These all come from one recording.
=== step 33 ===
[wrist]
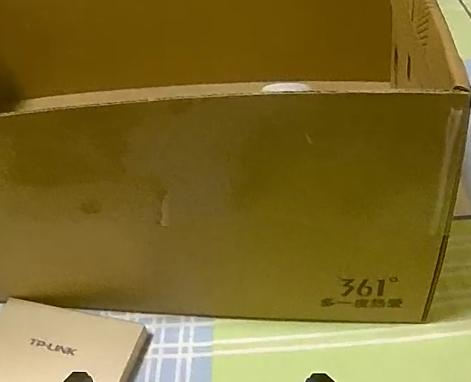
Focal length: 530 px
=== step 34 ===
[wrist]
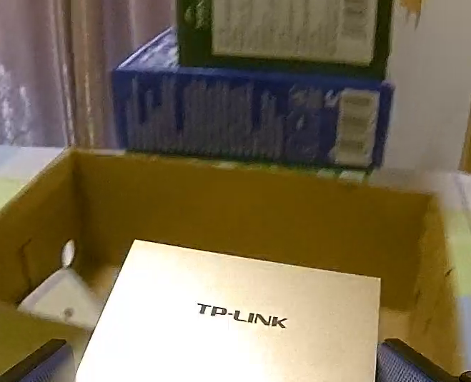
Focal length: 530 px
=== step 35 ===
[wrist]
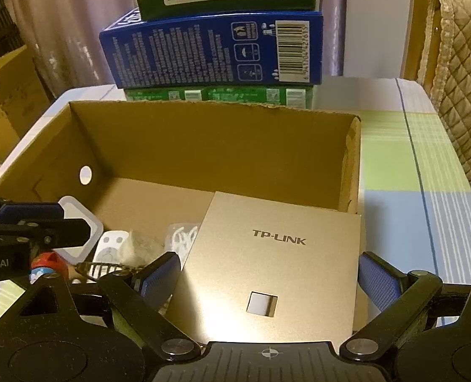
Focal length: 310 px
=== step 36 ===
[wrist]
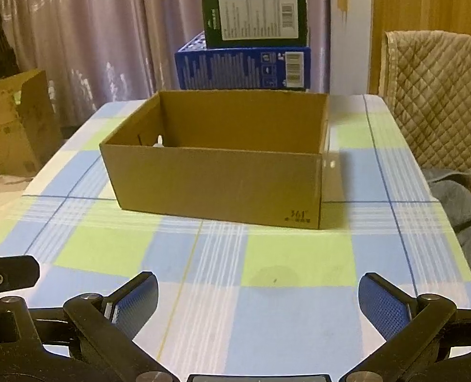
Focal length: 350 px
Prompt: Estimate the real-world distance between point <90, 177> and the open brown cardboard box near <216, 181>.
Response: 33.5 centimeters

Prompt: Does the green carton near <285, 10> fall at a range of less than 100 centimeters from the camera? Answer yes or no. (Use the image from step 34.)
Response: yes

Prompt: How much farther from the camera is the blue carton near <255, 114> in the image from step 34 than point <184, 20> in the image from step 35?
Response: 20.9 centimeters

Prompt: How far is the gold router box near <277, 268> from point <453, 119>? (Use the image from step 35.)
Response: 51.7 centimeters

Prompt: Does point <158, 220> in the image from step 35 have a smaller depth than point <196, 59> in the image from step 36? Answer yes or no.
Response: yes

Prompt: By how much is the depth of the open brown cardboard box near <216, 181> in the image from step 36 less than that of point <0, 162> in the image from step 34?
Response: 25.6 centimeters

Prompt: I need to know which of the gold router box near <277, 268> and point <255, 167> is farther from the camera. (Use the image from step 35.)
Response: point <255, 167>

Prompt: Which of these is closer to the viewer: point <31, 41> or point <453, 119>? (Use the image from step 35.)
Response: point <453, 119>

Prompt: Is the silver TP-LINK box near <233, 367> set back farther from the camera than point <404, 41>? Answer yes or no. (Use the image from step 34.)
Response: no

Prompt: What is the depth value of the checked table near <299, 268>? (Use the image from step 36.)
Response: 46.1 centimeters

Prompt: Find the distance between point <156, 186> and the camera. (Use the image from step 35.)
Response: 40.6 centimeters

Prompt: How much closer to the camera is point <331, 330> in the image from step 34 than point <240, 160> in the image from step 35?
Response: 18.2 centimeters

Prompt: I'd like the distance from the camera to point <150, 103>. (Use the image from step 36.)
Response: 65.7 centimeters

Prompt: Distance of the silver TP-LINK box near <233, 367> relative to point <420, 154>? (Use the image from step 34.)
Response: 91.2 centimeters

